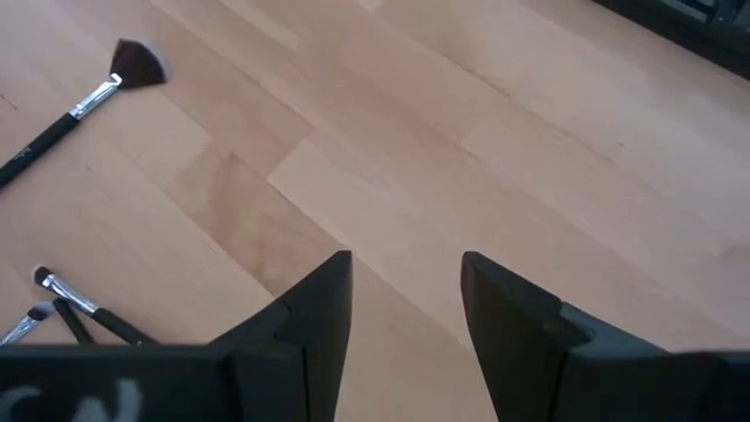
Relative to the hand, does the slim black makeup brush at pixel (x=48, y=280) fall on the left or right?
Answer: left
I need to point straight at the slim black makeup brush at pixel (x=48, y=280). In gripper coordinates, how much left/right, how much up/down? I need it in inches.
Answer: left 8.1, then down 2.4
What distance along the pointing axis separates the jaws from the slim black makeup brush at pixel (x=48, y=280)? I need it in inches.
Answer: 4.0
